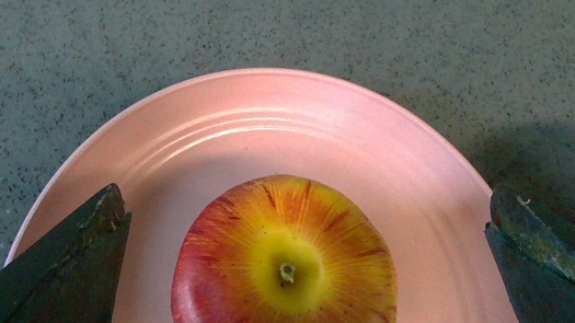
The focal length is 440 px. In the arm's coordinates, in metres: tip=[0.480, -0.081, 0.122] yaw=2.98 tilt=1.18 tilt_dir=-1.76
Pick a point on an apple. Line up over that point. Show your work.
Apple: at (284, 280)
Where the gripper would land: (280, 236)
Error right in the picture: about 0.001 m
Error up in the picture: about -0.011 m
Picture right, in the arm's axes = (cos(yaw), sin(yaw)) = (cos(2.98), sin(2.98)) = (-0.987, 0.161)
Picture up, in the arm's axes = (-sin(yaw), cos(yaw)) = (-0.161, -0.987)
Move = error right * picture right + error up * picture up = 0.001 * (-0.987, 0.161) + (-0.011) * (-0.161, -0.987) = (0.001, 0.011) m
Target = tip + move = (0.480, -0.081) + (0.001, 0.011) = (0.481, -0.070) m
Distance to move = sqrt(0.001^2 + 0.011^2) = 0.011 m
Lined up to begin with (within 0.02 m)? 0.011 < 0.02, so yes
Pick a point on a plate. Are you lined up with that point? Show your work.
Plate: at (239, 126)
Where the gripper would land: (280, 236)
Error right in the picture: about -0.012 m
Error up in the picture: about 0.074 m
Picture right, in the arm's axes = (cos(yaw), sin(yaw)) = (cos(2.98), sin(2.98)) = (-0.987, 0.161)
Picture up, in the arm's axes = (-sin(yaw), cos(yaw)) = (-0.161, -0.987)
Move = error right * picture right + error up * picture up = -0.012 * (-0.987, 0.161) + 0.074 * (-0.161, -0.987) = (0.000, -0.075) m
Target = tip + move = (0.480, -0.081) + (0.000, -0.075) = (0.480, -0.156) m
Distance to move = sqrt(0.000^2 + (-0.075)^2) = 0.075 m
Lined up (within 0.02 m)? 0.075 >= 0.02, so no
